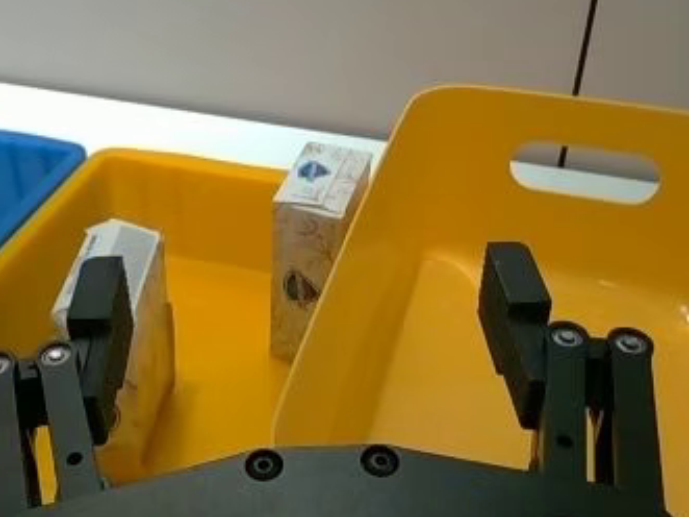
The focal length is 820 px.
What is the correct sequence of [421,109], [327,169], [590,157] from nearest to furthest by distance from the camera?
[327,169]
[421,109]
[590,157]

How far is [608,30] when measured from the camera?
0.57 m

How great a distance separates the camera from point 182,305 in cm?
48.2

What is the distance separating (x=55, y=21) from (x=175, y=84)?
0.12m

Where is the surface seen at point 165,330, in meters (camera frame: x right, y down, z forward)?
(-0.084, 0.033, 0.381)

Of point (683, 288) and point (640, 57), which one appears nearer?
point (683, 288)

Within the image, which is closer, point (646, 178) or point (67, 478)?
point (67, 478)

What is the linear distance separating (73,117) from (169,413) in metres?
0.34

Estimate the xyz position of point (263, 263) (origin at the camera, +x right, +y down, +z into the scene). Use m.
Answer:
(-0.050, 0.003, 0.502)

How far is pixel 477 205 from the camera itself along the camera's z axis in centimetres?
50.0

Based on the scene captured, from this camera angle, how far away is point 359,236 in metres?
0.37

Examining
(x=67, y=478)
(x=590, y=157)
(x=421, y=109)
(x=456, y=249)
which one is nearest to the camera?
(x=67, y=478)

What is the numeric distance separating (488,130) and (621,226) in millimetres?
98

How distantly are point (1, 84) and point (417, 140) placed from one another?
43.3cm

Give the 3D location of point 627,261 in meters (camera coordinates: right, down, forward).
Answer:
(0.167, 0.001, 0.503)

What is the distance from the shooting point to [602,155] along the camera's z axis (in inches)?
24.66

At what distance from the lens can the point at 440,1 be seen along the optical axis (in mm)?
582

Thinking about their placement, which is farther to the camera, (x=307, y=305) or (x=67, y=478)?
(x=307, y=305)

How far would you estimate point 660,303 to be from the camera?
0.50 metres

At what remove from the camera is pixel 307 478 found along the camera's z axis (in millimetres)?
128

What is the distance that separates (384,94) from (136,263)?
0.36 meters

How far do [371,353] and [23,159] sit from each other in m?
0.24

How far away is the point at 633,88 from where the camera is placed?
0.59 m
